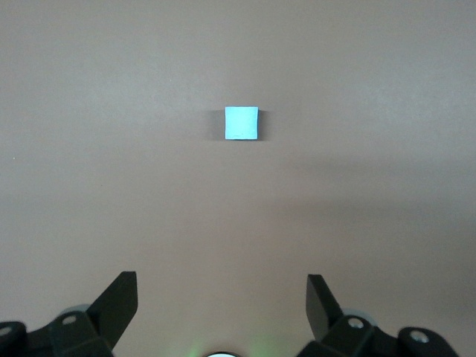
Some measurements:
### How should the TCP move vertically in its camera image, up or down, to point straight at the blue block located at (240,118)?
Up.

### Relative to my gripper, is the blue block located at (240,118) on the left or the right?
Right.

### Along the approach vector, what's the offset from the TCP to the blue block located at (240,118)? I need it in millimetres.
381 mm.

